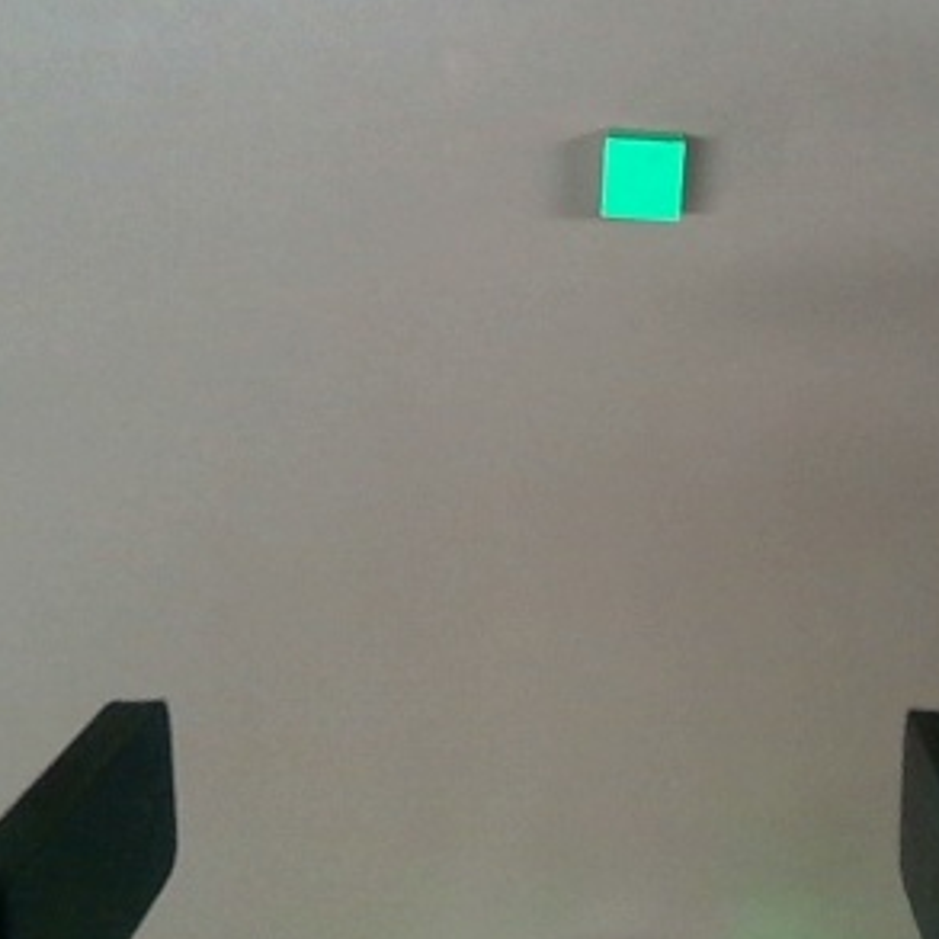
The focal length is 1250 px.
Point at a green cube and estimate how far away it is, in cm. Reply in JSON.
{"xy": [642, 161], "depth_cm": 54.5}
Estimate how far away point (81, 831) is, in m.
0.125
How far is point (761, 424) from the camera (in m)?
0.608
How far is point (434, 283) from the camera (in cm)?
59.4
